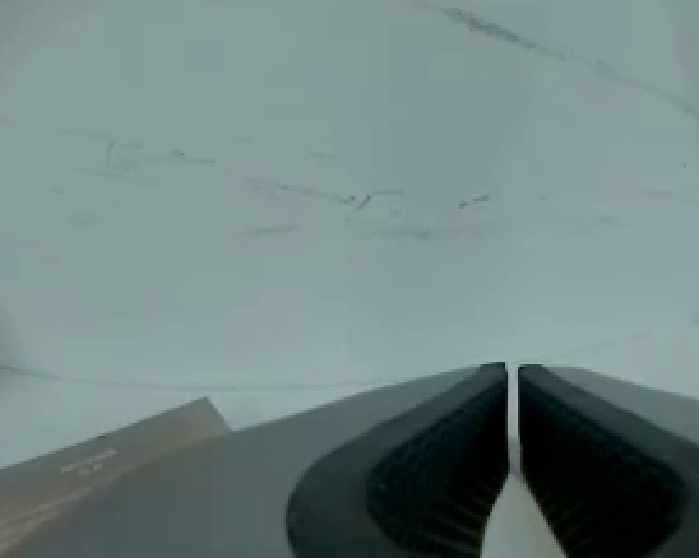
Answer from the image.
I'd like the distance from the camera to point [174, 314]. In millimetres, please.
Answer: Roughly 308 mm.
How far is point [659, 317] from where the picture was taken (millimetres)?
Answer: Point [659, 317] sits about 425 mm away.
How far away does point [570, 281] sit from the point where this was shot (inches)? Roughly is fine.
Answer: The depth is 14 in.
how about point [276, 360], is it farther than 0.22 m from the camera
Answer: yes
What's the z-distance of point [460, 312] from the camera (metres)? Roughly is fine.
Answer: The camera is 0.34 m from point [460, 312].
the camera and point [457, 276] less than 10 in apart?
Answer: no
